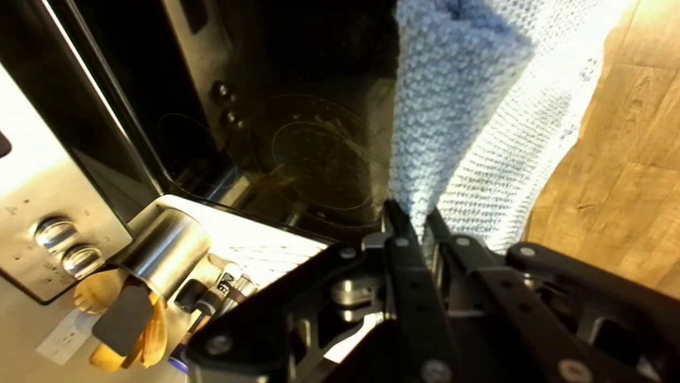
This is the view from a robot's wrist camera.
> Please verify whether the lens is less than 4 centimetres from the point at <355, 359>. True or false?
false
> Please determine how far apart the point at <185, 286> and the point at <452, 93> are. Use a full sentence.
The real-world distance between the point at <185, 286> and the point at <452, 93> is approximately 79.5 centimetres.
> Distance of the point at <243, 365> relative to the point at <355, 359>? Use a full sentence.
The distance of the point at <355, 359> from the point at <243, 365> is about 2.4 centimetres.
> Need the camera-distance difference: the point at <185, 286> minus the point at <461, 335>. Use a full sentence.
The range offset of the point at <185, 286> beyond the point at <461, 335> is 71.7 centimetres.
> Tell me how far into the scene the point at <242, 153> sits, measured from the camera. Use a full sentence.
Measured from the camera, the point at <242, 153> is 59.3 centimetres away.
> Distance of the point at <242, 153> relative to the point at <369, 88>? Use a full sentence.
The segment joining the point at <369, 88> and the point at <242, 153> has a length of 26.4 centimetres.
> So how far away from us is the point at <243, 365> in this picture? Use a full sentence.
The depth of the point at <243, 365> is 8.3 centimetres.
> Is the point at <452, 93> more in the foreground than the point at <369, 88>? True or false?
true
